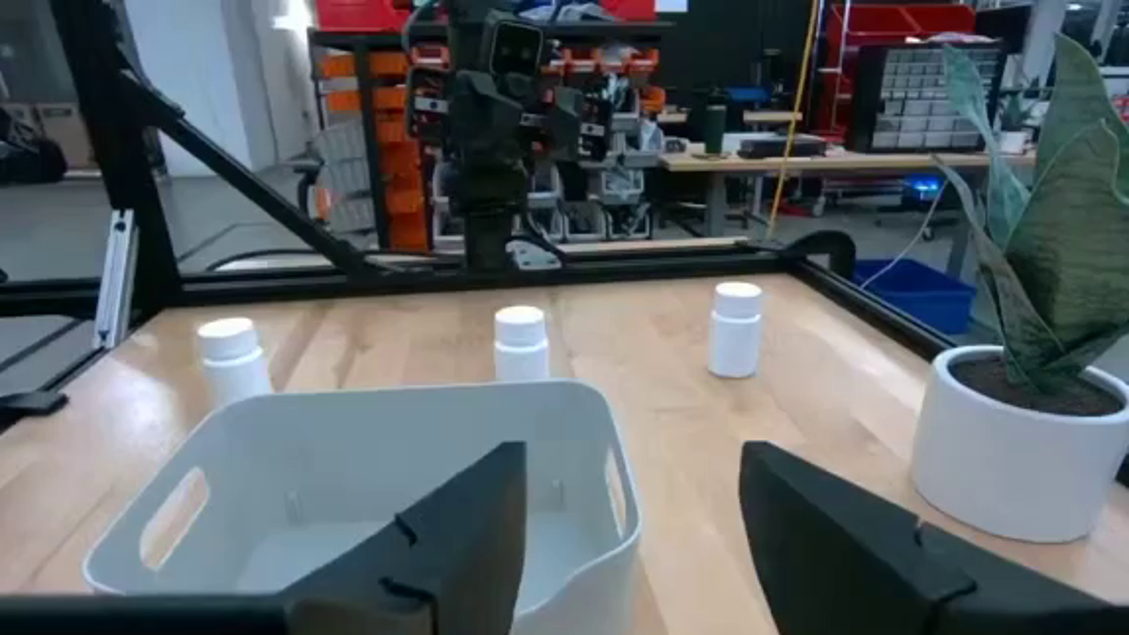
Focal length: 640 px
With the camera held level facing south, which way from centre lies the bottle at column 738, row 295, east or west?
west
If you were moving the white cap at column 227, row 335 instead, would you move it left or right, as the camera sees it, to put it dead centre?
right
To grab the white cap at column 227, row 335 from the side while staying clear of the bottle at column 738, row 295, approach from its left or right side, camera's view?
left
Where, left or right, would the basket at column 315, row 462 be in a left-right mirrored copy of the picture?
right
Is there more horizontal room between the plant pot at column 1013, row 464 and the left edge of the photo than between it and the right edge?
yes
